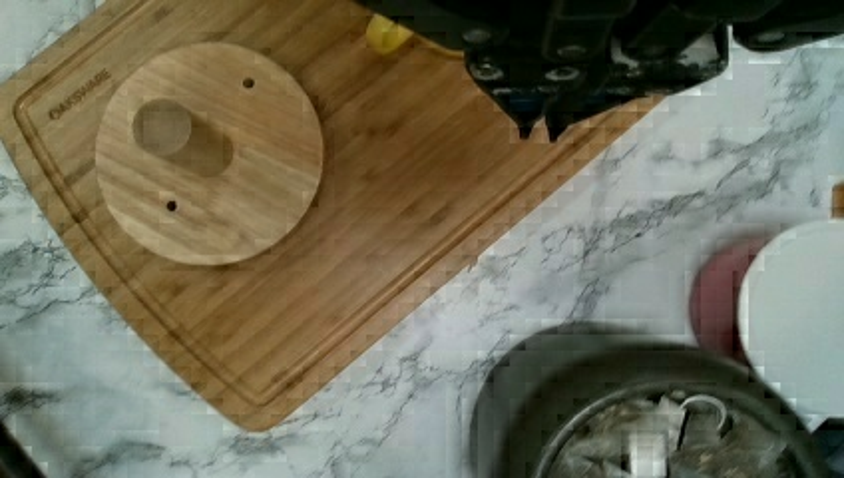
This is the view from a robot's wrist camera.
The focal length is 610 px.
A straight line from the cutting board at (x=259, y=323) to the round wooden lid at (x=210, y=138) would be 12.6 centimeters long.
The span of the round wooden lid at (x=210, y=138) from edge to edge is 14.1 centimeters.
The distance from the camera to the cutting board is 40.5 centimeters.
